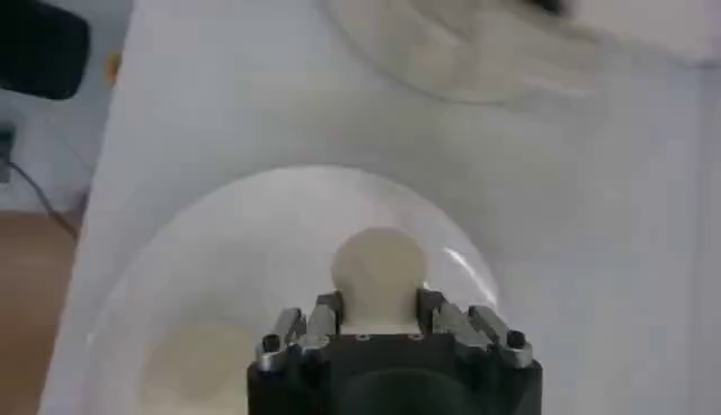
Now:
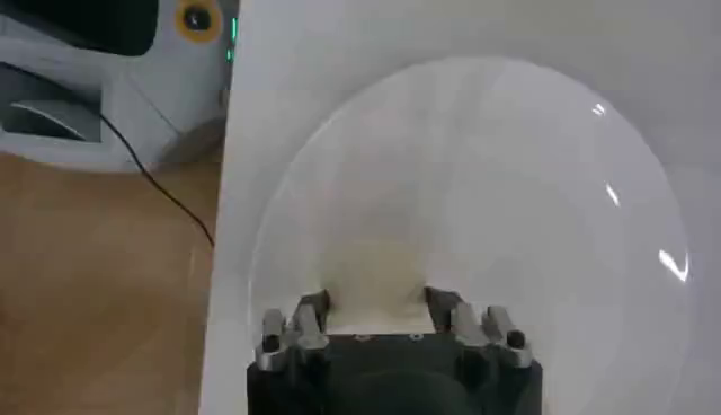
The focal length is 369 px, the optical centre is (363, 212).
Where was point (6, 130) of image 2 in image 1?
out of view
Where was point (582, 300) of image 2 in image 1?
hidden
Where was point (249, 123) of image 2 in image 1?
[108, 210]
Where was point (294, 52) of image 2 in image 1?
[159, 148]
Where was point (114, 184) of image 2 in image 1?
[26, 221]
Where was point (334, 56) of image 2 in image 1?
[197, 153]
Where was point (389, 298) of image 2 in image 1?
[229, 378]
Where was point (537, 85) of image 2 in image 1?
[375, 190]
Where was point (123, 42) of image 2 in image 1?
[45, 86]
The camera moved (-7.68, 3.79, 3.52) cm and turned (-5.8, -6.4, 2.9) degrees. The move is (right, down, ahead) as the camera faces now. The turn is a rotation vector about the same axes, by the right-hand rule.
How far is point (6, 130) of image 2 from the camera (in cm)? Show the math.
Match in image 1: out of view, so can't triangulate
Depth by eye ~ 66.1 cm
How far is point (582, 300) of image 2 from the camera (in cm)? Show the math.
Match in image 1: hidden, so can't triangulate
Depth by eye ~ 27.0 cm
